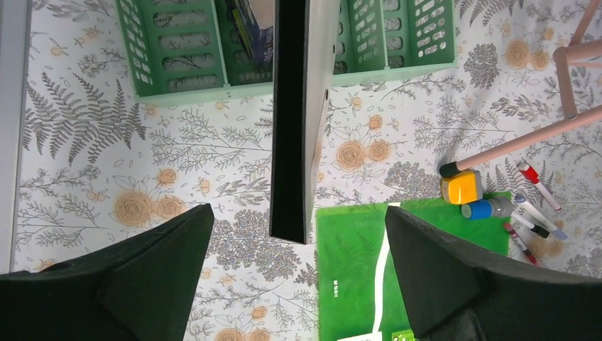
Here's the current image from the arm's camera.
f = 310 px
1. depth from camera for the surface at (135, 82)
Report lengths in centimeters. Reply in plain English.
The surface at (135, 82) sits 27.0 cm from the camera.
2. Need to know the nearer one: the surface at (334, 170) or the surface at (118, 251). Reply in plain English.
Of the surface at (334, 170) and the surface at (118, 251), the one in front from the camera's view is the surface at (118, 251).
3. What's the range from the camera to the surface at (407, 281)? Report lengths in centimeters. Reply in plain English.
The image puts the surface at (407, 281) at a depth of 11.9 cm.
4. Report the depth value at the surface at (444, 116). Report lengths in centimeters. Reply in plain English.
Relative to the camera, the surface at (444, 116) sits at a depth of 43.0 cm.
5. What distance separates the surface at (157, 202) from the camera? Report lengths in centimeters. Reply in plain English.
The estimated depth of the surface at (157, 202) from the camera is 37.1 cm.
6. Looking at this photo, what's the depth of the surface at (265, 126)? Report lengths in centimeters. Reply in plain English.
From the lens, the surface at (265, 126) is about 38.2 cm away.
7. The surface at (444, 116) from the surface at (334, 170), distance? Report lengths in centimeters. Reply in plain English.
Taking depth into account, the surface at (444, 116) and the surface at (334, 170) are 17.7 cm apart.
